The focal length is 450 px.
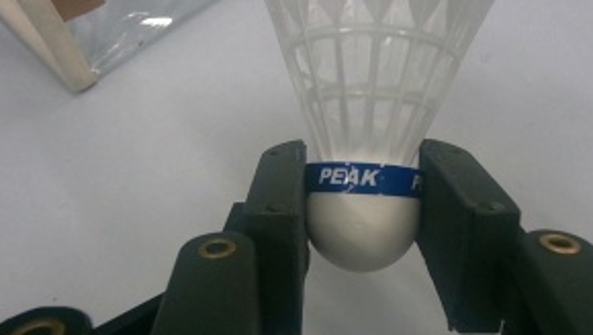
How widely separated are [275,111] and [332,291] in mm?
76

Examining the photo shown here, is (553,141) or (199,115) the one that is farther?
(199,115)

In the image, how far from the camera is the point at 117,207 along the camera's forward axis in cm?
16.8

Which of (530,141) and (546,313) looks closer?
(546,313)

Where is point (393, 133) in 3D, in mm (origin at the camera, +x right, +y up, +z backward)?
(19, 7, -86)

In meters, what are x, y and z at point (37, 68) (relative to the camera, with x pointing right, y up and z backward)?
(-0.114, 0.044, -0.208)

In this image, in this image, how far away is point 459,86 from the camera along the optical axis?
0.572 feet

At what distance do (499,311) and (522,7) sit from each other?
16.3 cm

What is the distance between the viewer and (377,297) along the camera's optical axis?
0.14m

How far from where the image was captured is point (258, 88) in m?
0.19

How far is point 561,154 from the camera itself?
0.15 m

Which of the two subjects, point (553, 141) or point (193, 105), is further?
point (193, 105)

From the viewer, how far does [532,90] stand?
0.555ft

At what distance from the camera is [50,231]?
16.6 centimetres

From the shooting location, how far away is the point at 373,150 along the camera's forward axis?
3.38 inches

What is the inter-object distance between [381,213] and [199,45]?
145mm

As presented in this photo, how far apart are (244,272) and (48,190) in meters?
0.14

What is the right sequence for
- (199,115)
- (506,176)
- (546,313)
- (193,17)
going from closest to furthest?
1. (546,313)
2. (506,176)
3. (199,115)
4. (193,17)

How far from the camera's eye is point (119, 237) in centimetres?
16.2

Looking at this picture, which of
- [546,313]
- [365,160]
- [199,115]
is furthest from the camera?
[199,115]

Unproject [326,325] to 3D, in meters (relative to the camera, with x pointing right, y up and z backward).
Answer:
(0.009, -0.050, -0.137)

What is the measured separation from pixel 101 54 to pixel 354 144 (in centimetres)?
15.8
